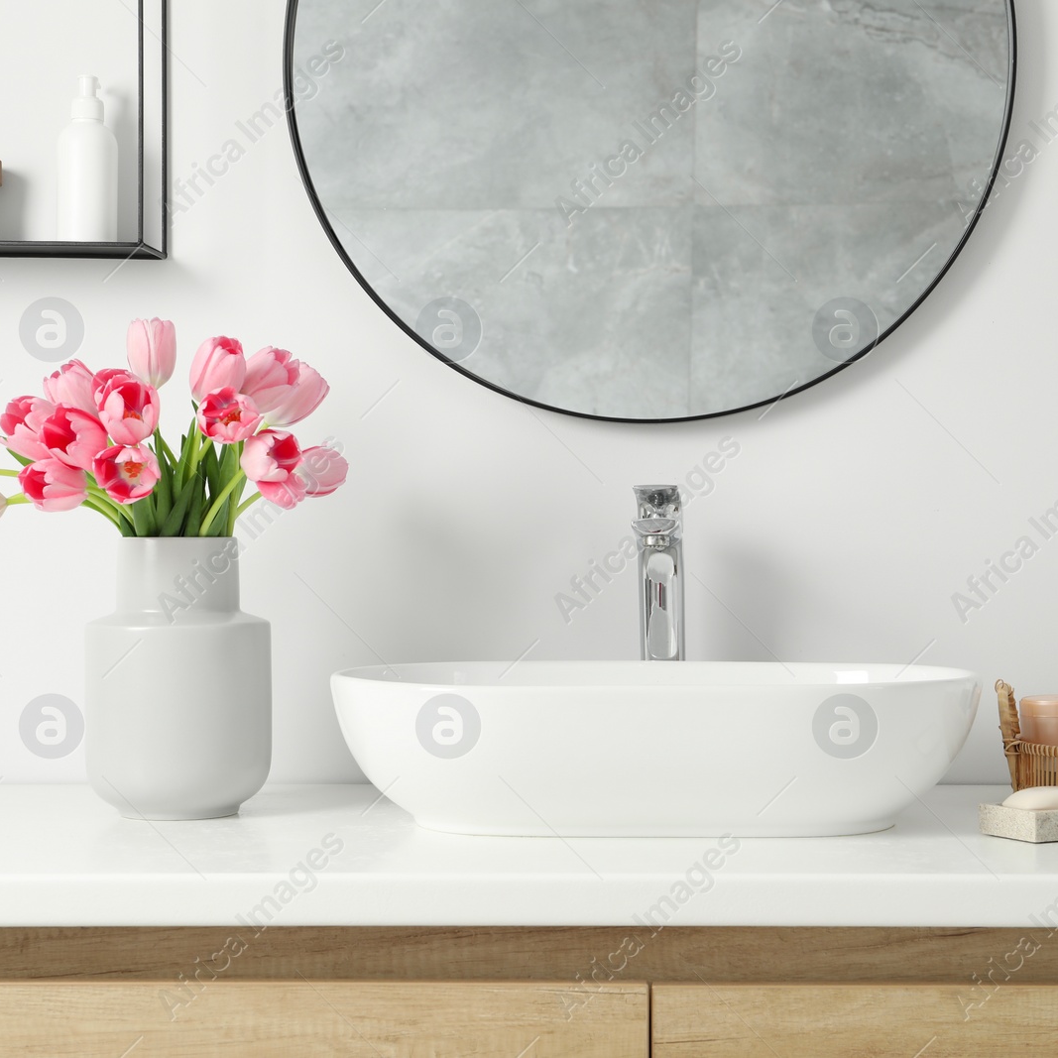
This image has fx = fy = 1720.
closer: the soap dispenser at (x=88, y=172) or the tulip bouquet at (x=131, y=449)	The tulip bouquet
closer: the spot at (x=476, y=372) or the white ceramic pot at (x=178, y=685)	The white ceramic pot at (x=178, y=685)
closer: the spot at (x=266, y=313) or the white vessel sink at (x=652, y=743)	The white vessel sink at (x=652, y=743)
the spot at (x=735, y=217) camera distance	1.57 metres
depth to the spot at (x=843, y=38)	1.56 metres
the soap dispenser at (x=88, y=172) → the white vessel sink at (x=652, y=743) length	0.76 metres
